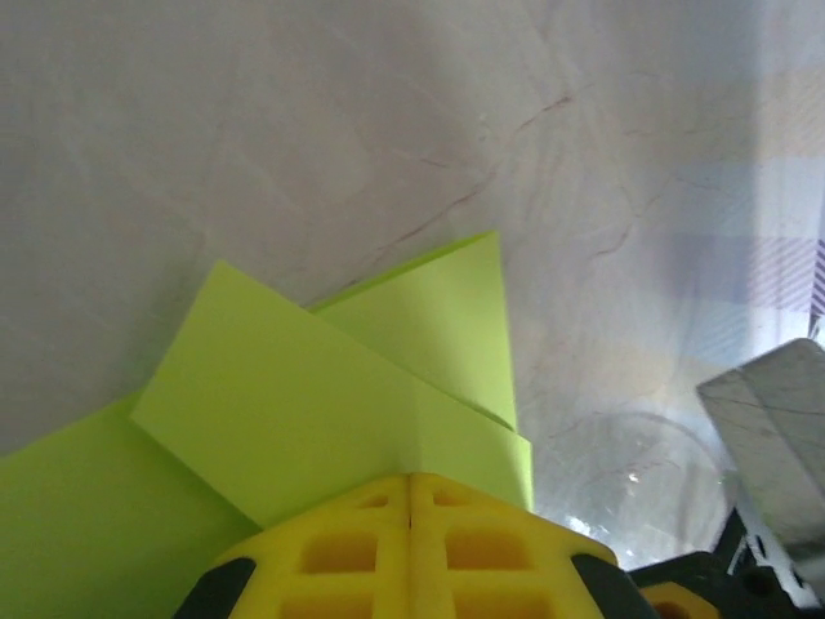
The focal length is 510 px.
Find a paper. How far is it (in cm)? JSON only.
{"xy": [285, 413], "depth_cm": 7.2}
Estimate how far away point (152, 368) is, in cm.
6.3
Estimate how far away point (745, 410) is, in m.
0.094
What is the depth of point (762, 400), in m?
0.093
